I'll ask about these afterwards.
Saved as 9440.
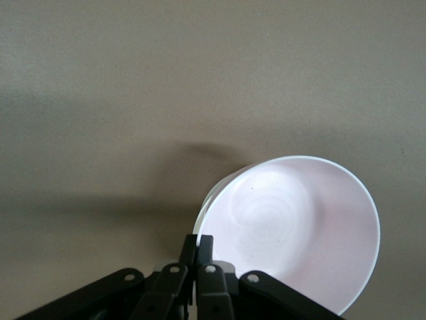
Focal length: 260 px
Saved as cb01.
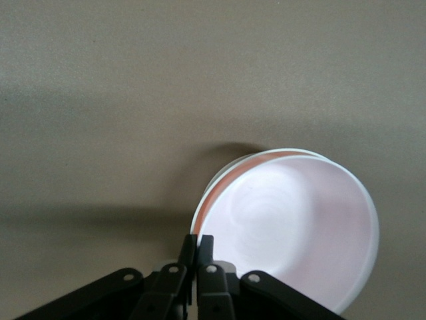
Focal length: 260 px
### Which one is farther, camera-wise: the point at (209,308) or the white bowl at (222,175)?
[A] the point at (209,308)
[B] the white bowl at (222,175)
[B] the white bowl at (222,175)

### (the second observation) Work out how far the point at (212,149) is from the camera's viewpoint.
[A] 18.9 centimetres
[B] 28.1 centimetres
[A] 18.9 centimetres

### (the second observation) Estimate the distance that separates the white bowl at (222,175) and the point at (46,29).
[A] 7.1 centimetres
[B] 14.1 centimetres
[B] 14.1 centimetres

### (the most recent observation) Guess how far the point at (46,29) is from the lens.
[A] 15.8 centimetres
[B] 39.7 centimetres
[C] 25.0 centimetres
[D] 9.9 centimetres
[A] 15.8 centimetres

